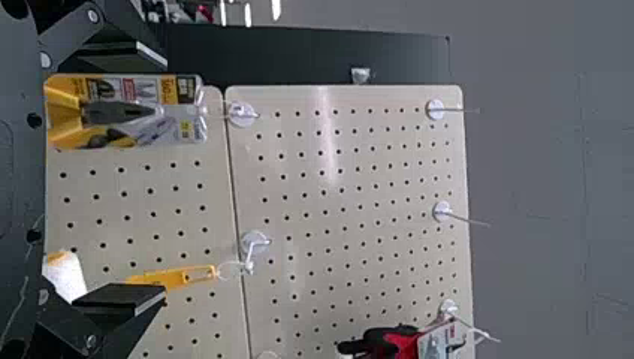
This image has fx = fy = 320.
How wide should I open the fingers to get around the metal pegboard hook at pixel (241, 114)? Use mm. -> approximately 41 millimetres
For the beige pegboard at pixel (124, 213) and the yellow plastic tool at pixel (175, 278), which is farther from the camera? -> the beige pegboard
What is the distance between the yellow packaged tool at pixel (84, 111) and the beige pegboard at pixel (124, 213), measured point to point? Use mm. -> approximately 141 millimetres
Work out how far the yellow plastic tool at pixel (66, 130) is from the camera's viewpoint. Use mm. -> approximately 293 millimetres
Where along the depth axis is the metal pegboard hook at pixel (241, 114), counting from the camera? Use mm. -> approximately 426 millimetres
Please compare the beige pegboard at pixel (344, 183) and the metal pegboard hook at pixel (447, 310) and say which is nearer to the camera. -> the beige pegboard
